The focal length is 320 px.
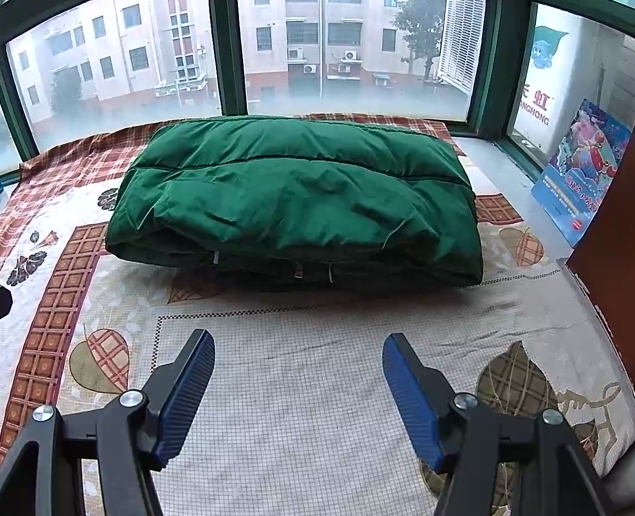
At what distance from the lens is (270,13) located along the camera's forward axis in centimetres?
48.4

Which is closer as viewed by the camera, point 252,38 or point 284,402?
point 284,402

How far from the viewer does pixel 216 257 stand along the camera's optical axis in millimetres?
316

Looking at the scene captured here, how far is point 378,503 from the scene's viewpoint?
19.0 cm

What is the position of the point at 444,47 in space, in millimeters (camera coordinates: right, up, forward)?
(294, 464, 560)

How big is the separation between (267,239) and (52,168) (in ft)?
2.335

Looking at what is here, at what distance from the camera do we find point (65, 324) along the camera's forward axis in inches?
11.47

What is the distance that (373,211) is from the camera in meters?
0.304

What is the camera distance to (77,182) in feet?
1.701

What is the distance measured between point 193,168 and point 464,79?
2.120ft

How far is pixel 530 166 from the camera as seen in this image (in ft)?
1.859

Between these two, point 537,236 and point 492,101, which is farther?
point 492,101

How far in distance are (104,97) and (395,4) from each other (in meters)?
0.672

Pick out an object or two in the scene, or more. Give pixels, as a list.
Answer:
- window [113, 42]

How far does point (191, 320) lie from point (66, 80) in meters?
0.676

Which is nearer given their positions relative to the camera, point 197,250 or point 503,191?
point 197,250

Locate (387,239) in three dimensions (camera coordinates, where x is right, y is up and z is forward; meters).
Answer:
(0.066, 0.017, 0.295)

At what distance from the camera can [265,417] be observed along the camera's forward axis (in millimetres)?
244
